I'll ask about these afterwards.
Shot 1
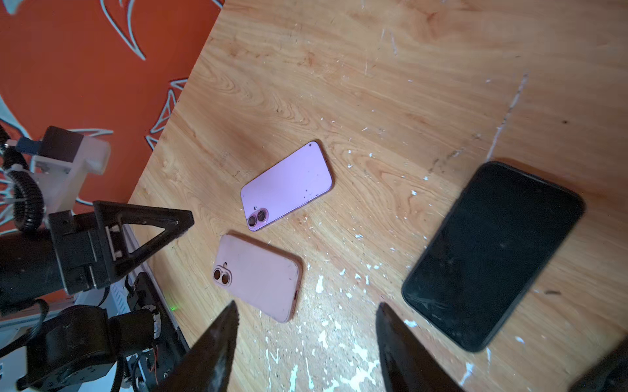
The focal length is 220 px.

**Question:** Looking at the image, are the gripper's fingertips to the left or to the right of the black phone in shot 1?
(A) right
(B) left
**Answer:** B

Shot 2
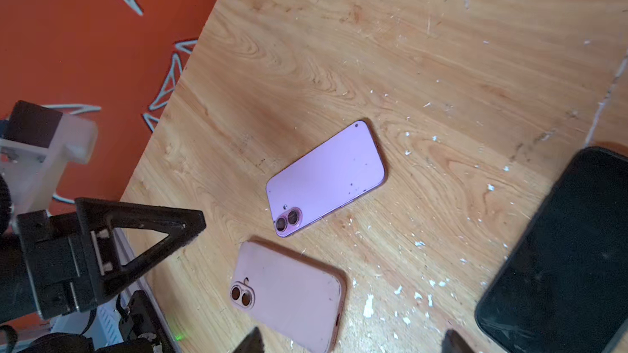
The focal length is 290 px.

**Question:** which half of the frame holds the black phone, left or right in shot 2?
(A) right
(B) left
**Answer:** A

